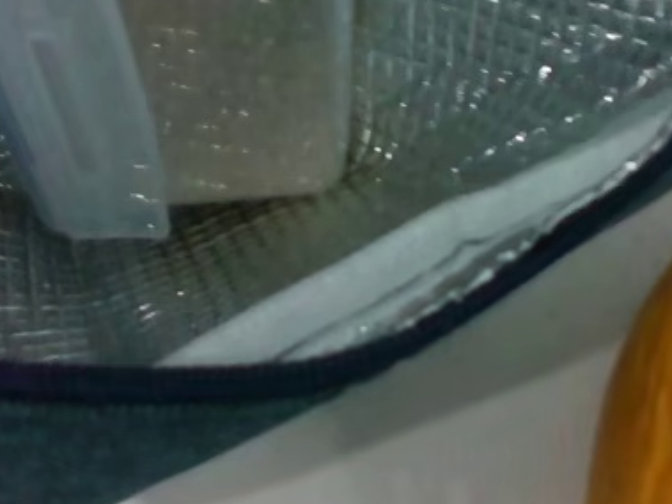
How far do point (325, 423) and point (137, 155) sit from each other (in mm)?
72

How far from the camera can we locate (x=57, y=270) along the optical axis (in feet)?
0.76

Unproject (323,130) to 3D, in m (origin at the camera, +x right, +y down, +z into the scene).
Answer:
(-0.003, -0.026, 0.224)

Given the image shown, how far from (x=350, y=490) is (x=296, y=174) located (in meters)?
0.07

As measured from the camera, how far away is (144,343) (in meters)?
0.22

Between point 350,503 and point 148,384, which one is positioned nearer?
point 148,384

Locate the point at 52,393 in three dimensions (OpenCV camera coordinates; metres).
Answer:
(-0.027, 0.013, 0.104)

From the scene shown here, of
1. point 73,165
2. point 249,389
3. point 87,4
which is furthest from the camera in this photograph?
point 73,165

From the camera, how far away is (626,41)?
0.618ft

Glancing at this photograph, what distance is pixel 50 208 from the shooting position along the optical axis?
21.5 cm

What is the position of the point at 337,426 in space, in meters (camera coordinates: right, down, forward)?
(0.000, 0.037, 0.232)

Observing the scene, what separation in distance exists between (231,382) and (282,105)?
12.3 cm

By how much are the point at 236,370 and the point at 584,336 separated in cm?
14.5

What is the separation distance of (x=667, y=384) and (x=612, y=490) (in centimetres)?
2.2

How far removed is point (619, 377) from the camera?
0.21 m

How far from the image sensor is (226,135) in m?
0.22

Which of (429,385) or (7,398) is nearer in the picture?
(7,398)

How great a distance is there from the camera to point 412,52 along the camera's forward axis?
8.70 inches

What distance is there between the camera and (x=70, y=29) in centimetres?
17.0

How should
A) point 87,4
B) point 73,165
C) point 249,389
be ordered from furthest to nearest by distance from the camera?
point 73,165 → point 87,4 → point 249,389

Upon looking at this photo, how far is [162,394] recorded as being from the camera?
0.334 ft

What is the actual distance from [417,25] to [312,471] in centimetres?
9.5

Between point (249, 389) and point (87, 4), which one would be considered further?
point (87, 4)
